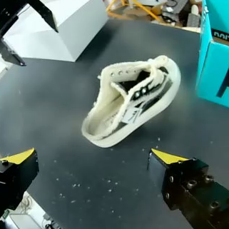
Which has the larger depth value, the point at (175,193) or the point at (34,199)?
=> The point at (34,199), I'd say.
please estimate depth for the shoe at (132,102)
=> Close to 26.2 centimeters.
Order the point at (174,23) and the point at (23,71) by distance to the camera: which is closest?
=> That's the point at (23,71).
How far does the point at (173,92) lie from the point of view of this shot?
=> Depth: 30.8 centimeters.
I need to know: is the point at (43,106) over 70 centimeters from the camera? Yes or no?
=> no
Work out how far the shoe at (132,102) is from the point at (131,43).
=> ~29.2 centimeters
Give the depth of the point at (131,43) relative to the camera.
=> 46.0 centimeters or so.
